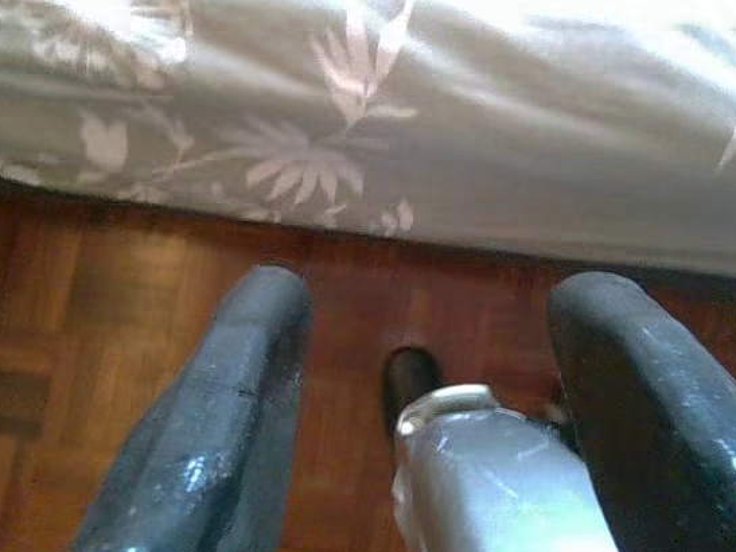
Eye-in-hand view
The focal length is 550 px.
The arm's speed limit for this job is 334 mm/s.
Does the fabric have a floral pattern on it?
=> Yes, the fabric has a pattern of flowers and leaves.
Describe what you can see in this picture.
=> Two dark gripper fingers and a shiny silver object are seen above a brown wooden floor, with a pale, shiny floral fabric across the top.
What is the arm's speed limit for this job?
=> The arm's speed limit is 334 mm/s.
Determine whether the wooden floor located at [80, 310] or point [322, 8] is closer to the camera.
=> point [322, 8]
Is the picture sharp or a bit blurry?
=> The picture is a bit blurry and grainy.
